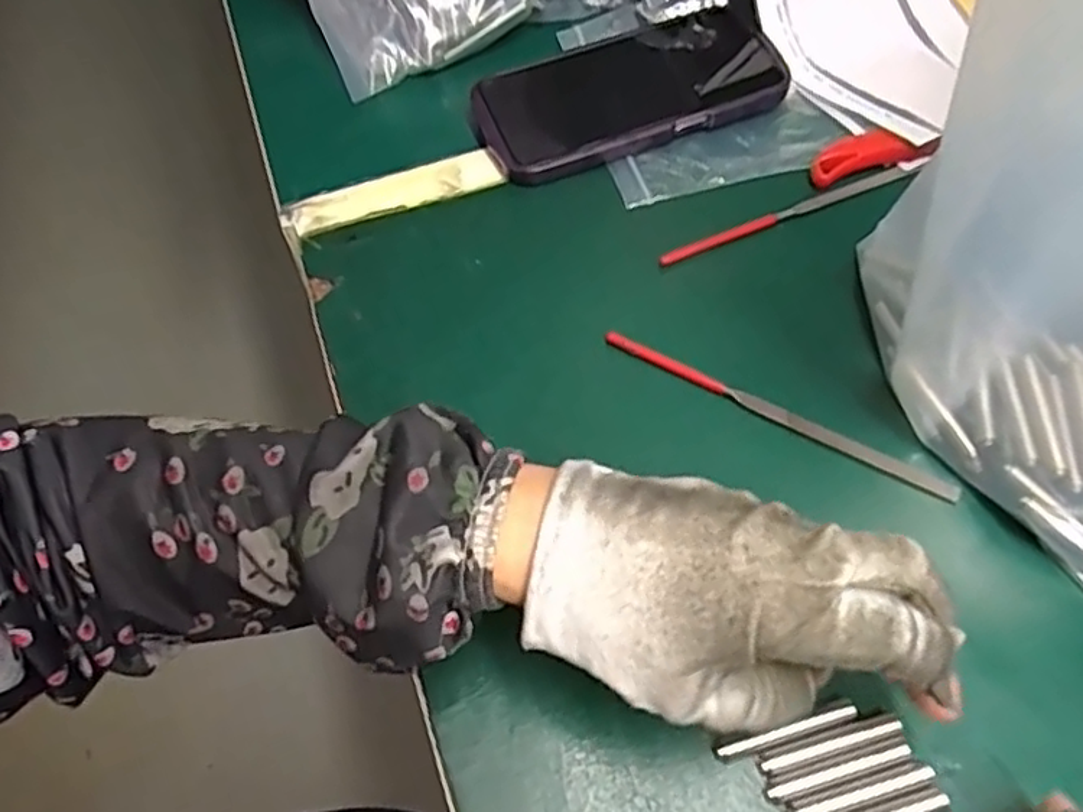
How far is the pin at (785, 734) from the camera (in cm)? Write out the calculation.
Endpoints: (715, 755), (855, 707)
Physical size ≈ 4.9 cm
Size in the image = √((855 − 715)² + (755 − 707)²) = 148 px
Focal length ≈ 810 px
Distance from the camera = focal length × physical size / size in the image = 810 × 4.9 / 148 = 26.8 cm
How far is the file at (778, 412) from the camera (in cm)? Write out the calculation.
Endpoints: (605, 334), (959, 497)
Physical size ≈ 16.6 cm
Size in the image = √((959 − 605)² + (497 − 334)²) = 390 px
Distance from the camera = focal length × physical size / size in the image = 810 × 16.6 / 390 = 34.5 cm
